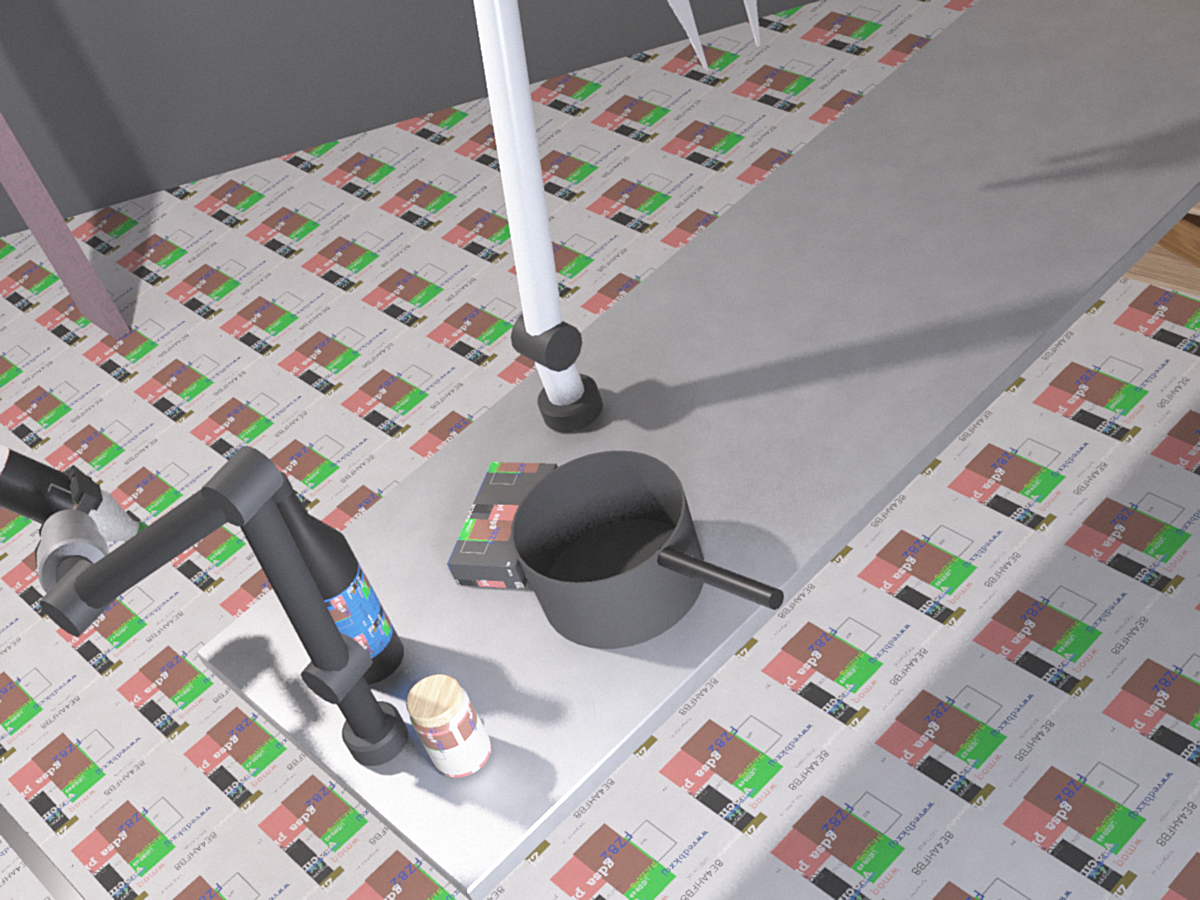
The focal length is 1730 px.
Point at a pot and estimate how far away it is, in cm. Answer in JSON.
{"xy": [610, 538], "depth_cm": 203.5}
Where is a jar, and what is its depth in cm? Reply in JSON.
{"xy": [448, 726], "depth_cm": 178.7}
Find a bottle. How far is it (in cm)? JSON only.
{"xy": [53, 496], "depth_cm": 193.0}
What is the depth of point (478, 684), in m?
1.93
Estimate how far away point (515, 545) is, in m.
1.91
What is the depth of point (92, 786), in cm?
294.4
